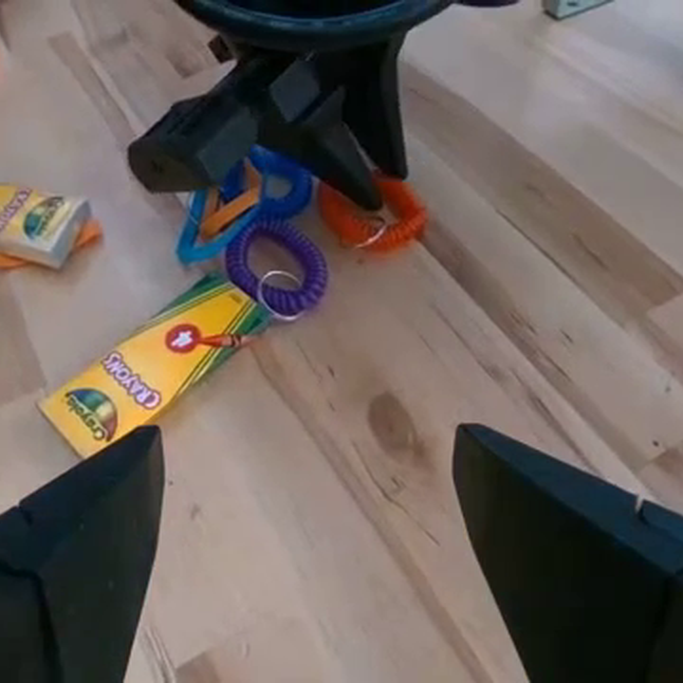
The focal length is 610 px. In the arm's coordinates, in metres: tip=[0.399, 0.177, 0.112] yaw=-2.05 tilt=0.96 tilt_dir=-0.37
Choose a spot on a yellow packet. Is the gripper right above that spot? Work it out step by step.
Yellow packet: pixel (112, 399)
Spot straight below the gripper: (346, 592)
Gap right in the image ≈ -0.087 m
Gap up in the image ≈ 0.071 m
Image right, in the arm's axes = (cos(yaw), sin(yaw)) = (cos(-2.05), sin(-2.05)) = (-0.461, -0.887)
Image up, in the arm's axes = (-sin(yaw), cos(yaw)) = (0.887, -0.461)
Move = gap right × image right + gap up × image up = -0.087 × (-0.461, -0.887) + 0.071 × (0.887, -0.461) = (0.103, 0.044) m
Goal = tip + move = (0.399, 0.177) + (0.103, 0.044) = (0.502, 0.221) m
Distance to move = √(0.103² + 0.044²) = 0.112 m
Lined up (within 0.02 m)? 0.112 ≥ 0.02, so no
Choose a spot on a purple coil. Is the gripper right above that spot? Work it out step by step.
Purple coil: pixel (291, 302)
Spot straight below the gripper: (346, 592)
Gap right in the image ≈ -0.016 m
Gap up in the image ≈ 0.121 m
Image right, in the arm's axes = (cos(yaw), sin(yaw)) = (cos(-2.05), sin(-2.05)) = (-0.461, -0.887)
Image up, in the arm's axes = (-sin(yaw), cos(yaw)) = (0.887, -0.461)
Move = gap right × image right + gap up × image up = -0.016 × (-0.461, -0.887) + 0.121 × (0.887, -0.461) = (0.115, -0.042) m
Goal = tip + move = (0.399, 0.177) + (0.115, -0.042) = (0.514, 0.135) m
Distance to move = √(0.115² + (-0.042)²) = 0.122 m
Lined up (within 0.02 m)? 0.122 ≥ 0.02, so no
